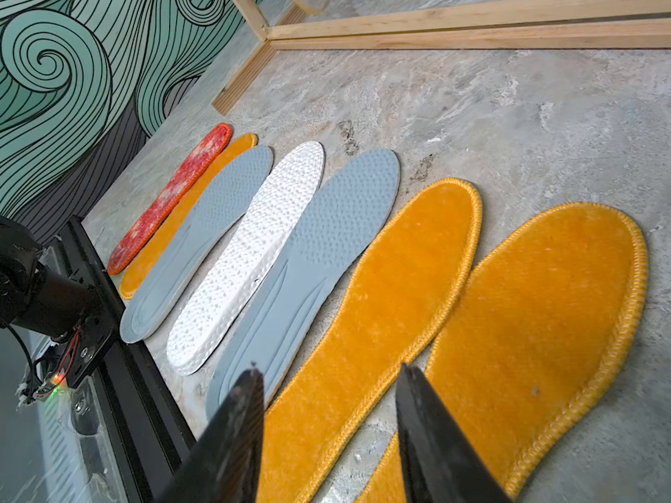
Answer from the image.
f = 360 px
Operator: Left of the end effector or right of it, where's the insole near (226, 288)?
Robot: With respect to the fingers, the insole near (226, 288) is located on the left.
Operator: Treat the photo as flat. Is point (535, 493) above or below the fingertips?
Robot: In the photo, point (535, 493) is below the fingertips.
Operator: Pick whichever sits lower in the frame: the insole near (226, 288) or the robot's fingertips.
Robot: In the frame, the robot's fingertips appear lower than the insole near (226, 288).
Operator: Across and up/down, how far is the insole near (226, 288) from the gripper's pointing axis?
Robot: The alignment correction needed for the insole near (226, 288) in gripper coordinates is 9.1cm left and 12.2cm down.
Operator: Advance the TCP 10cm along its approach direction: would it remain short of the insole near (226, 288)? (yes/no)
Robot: yes
